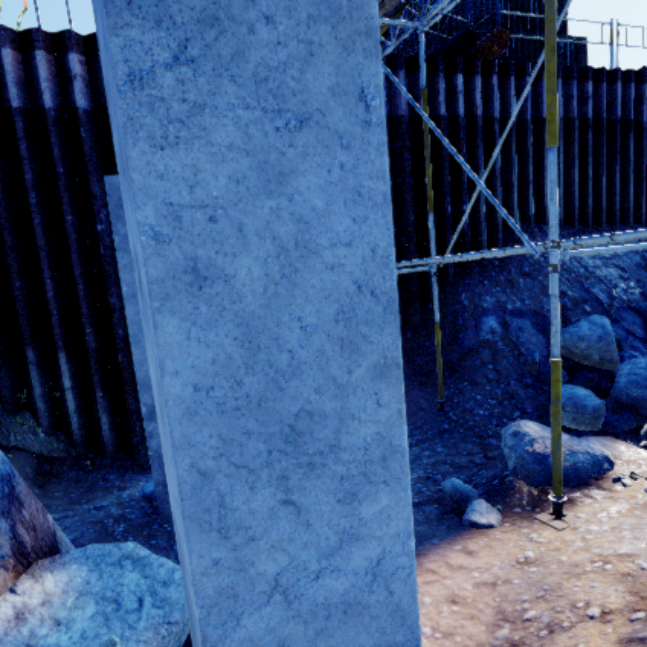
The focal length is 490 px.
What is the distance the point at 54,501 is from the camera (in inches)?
287

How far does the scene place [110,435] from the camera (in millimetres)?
8999

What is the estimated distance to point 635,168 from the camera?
14164 mm

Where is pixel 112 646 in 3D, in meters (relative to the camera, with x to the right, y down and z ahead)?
(-1.50, 2.29, 3.21)

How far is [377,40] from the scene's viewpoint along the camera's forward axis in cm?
122

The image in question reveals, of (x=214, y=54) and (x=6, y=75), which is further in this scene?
(x=6, y=75)

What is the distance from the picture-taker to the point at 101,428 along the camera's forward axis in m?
8.91

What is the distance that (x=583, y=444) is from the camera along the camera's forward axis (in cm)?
609

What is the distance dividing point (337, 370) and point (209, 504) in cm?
44

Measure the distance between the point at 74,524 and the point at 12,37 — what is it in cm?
789

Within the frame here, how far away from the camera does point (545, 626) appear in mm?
3593

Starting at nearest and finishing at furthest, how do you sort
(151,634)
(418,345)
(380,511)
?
(380,511) → (151,634) → (418,345)

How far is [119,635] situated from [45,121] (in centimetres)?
836

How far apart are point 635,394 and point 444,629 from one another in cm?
532

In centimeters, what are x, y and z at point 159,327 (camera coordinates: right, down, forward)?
(-36, 1, 104)

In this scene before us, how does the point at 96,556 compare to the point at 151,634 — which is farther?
the point at 96,556

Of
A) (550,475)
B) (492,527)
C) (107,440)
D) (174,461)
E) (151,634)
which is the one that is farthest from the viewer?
(107,440)

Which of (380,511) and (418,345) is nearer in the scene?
(380,511)

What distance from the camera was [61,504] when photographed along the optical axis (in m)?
7.19

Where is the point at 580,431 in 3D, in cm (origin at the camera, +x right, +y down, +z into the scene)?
(403, 173, 775)

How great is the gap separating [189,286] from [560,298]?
455 inches

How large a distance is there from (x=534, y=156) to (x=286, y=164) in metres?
13.3

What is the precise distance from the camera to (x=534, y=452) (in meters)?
5.89
